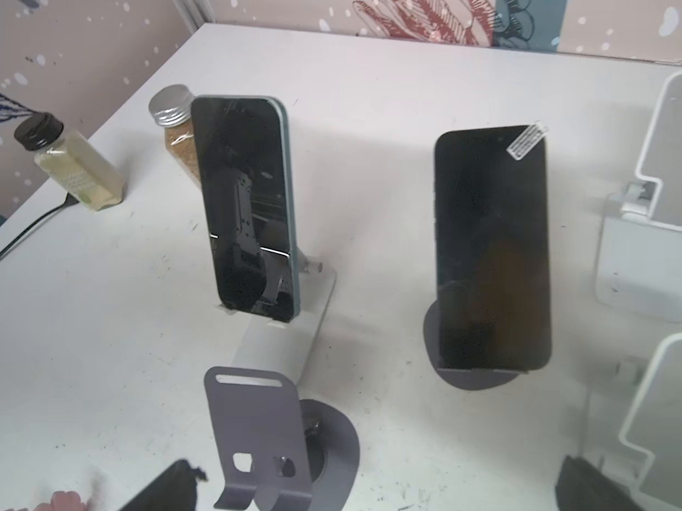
Q1. To get the black phone to the horizontal middle of the wrist-camera image, which way does it need to be moved sideways?
A1. Left

Q2. Which way must the empty grey phone stand seen at [266, 443] move to reach the black phone, left or right?
A2. Right

Q3. I need the image direction: is the empty grey phone stand seen at [266, 443] up or down from the black phone in this shot?
A3. Down

Q4. Assess: is the black phone narrow enough for a finger spread of 4 cm? Return a boolean.
A4. False

